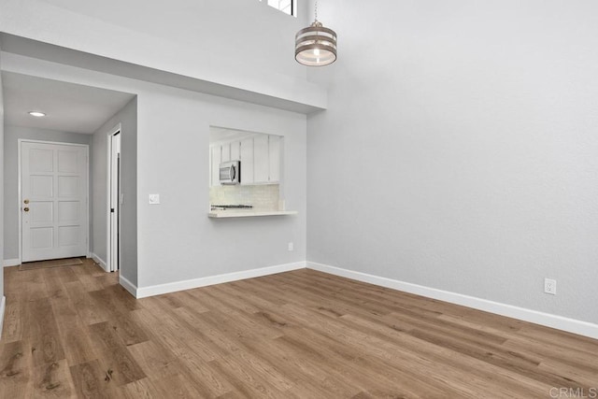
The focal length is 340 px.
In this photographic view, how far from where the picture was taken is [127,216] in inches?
162

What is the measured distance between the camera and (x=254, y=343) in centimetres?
261

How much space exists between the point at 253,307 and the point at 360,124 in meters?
2.68

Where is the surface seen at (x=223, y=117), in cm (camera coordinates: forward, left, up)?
(443, 98, 107)

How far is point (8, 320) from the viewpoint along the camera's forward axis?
3.06 m

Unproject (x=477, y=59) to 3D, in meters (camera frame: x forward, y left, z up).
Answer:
(3.35, -1.77, 1.39)

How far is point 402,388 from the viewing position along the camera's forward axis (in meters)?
2.00

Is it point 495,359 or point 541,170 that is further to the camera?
point 541,170

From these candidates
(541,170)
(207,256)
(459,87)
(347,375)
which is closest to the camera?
(347,375)

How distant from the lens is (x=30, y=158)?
18.8 ft

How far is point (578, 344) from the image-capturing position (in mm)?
2588

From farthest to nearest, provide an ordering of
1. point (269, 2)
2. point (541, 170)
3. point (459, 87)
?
point (269, 2) > point (459, 87) > point (541, 170)

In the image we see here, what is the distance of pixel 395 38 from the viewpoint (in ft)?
13.4

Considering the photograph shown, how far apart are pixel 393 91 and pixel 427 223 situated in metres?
1.64

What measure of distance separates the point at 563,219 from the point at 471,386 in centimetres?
174

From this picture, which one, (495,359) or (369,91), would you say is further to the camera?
(369,91)

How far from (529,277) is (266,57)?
4.05 metres

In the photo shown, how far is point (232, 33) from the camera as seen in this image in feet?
14.2

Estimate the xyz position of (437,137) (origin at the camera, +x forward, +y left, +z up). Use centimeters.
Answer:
(368, -151, 67)

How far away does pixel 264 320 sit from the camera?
3.11m

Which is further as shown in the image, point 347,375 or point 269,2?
point 269,2

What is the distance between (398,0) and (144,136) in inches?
134

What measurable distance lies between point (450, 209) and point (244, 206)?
443 cm
